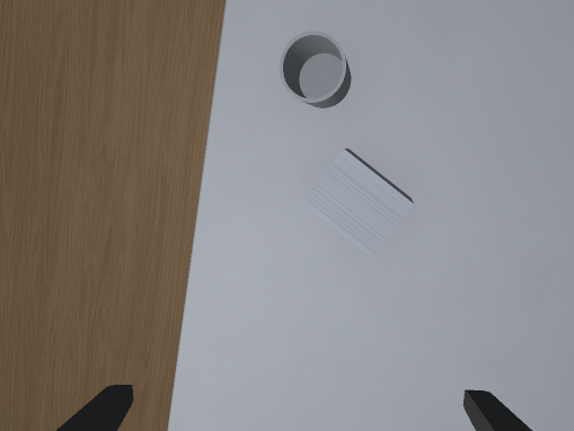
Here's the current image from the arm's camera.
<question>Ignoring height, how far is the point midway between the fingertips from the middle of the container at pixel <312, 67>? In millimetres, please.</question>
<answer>126</answer>
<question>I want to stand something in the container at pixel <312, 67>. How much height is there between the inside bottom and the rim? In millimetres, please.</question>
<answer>74</answer>
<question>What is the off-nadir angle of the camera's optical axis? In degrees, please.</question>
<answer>13</answer>
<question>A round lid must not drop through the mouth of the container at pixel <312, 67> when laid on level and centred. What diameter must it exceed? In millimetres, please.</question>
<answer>49</answer>
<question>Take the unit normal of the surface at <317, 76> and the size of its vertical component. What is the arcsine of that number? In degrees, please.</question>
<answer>90</answer>
